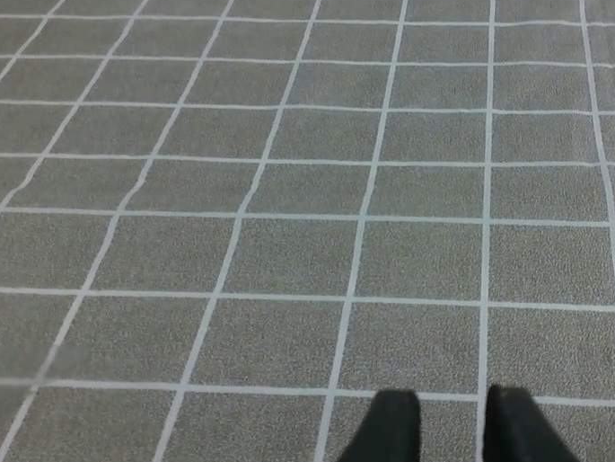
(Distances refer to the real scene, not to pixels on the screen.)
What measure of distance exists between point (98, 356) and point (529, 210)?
0.541ft

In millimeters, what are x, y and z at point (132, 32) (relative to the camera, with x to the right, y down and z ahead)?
(-91, -105, 447)

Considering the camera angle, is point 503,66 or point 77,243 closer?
point 77,243

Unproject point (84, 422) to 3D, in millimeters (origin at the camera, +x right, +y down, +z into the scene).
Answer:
(-68, 59, 263)

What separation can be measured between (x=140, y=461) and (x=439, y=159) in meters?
0.169

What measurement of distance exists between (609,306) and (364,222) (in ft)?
0.321

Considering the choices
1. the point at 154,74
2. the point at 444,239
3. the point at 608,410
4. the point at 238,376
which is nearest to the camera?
the point at 608,410

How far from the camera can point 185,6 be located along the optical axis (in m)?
0.465

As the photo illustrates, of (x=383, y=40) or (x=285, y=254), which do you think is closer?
(x=285, y=254)

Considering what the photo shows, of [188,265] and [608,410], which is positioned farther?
[188,265]

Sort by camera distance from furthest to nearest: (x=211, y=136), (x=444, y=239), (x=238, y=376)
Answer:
(x=211, y=136) > (x=444, y=239) > (x=238, y=376)

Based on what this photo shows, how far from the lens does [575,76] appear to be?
0.375 meters

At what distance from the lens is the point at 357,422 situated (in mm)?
249

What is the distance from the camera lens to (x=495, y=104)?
364 mm

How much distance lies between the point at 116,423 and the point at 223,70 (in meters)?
0.204

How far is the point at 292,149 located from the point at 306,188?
2.8 centimetres

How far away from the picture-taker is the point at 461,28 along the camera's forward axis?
418 mm

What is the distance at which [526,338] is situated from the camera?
264 millimetres

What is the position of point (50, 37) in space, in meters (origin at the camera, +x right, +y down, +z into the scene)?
(-0.133, -0.102, 0.452)

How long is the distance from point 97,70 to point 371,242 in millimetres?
190

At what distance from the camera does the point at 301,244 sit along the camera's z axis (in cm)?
31.1

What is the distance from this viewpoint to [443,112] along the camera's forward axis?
0.365 m

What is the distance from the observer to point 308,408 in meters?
0.255
